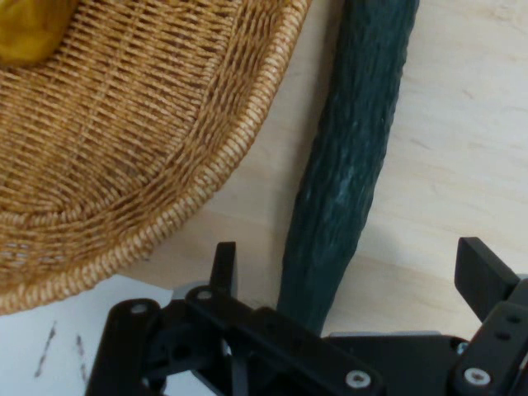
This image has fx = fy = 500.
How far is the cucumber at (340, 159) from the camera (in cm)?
23.2
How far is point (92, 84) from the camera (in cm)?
27.6
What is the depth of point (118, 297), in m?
0.26
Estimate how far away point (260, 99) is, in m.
0.20
